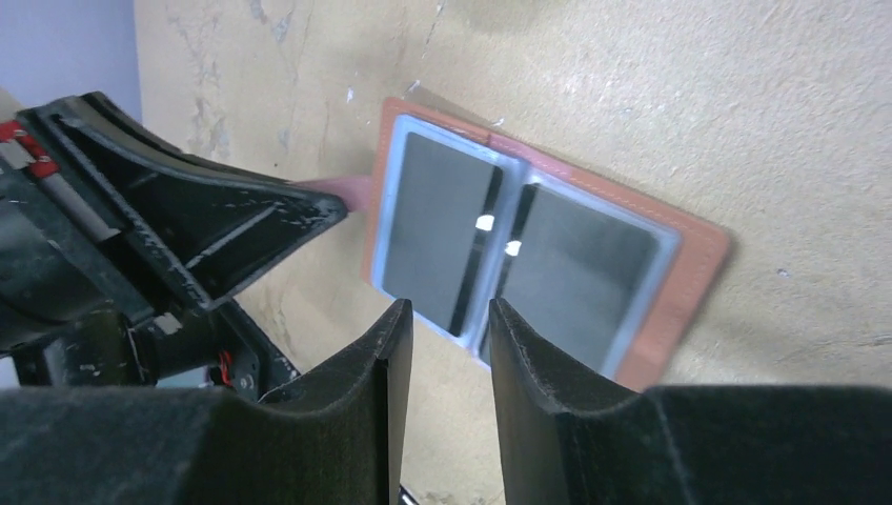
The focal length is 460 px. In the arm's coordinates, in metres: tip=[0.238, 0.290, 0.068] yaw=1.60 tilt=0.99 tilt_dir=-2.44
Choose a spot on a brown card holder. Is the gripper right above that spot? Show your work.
Brown card holder: pixel (704, 246)
Where the gripper would land: (541, 279)
Error right in the picture ≈ 0.059 m
Error up in the picture ≈ 0.019 m
Picture right, in the arm's axes = (cos(yaw), sin(yaw)) = (cos(1.60), sin(1.60)) = (-0.029, 1.000)
Picture up, in the arm's axes = (-sin(yaw), cos(yaw)) = (-1.000, -0.029)
Move = error right × picture right + error up × picture up = 0.059 × (-0.029, 1.000) + 0.019 × (-1.000, -0.029) = (-0.021, 0.058) m
New position = tip + move = (0.238, 0.290) + (-0.021, 0.058) = (0.217, 0.348) m
Distance to move = √((-0.021)² + 0.058²) = 0.062 m
Lined up (within 0.02 m)? 0.062 ≥ 0.02, so no
